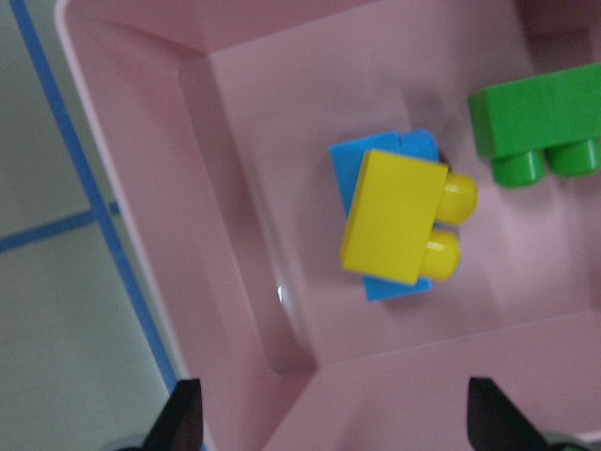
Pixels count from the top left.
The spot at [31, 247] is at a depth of 32.7cm.
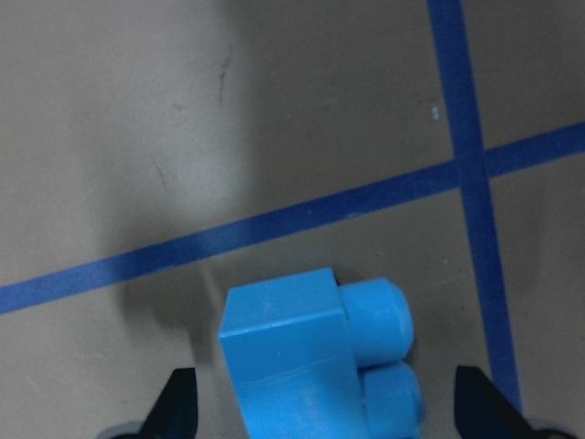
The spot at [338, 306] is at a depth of 11.9cm.
